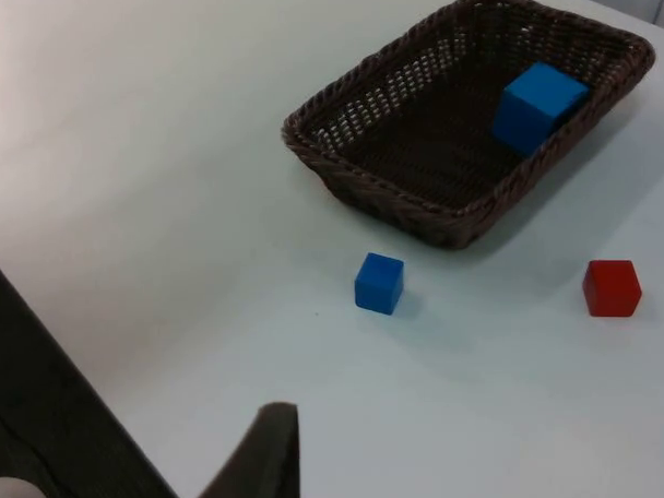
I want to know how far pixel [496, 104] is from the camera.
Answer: Close to 62.7 cm.
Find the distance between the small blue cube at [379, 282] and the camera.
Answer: About 46.1 cm from the camera.
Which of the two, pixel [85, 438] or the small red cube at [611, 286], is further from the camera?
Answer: Pixel [85, 438], I'd say.
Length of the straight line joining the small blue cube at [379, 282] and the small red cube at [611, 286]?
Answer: Around 15.5 cm.
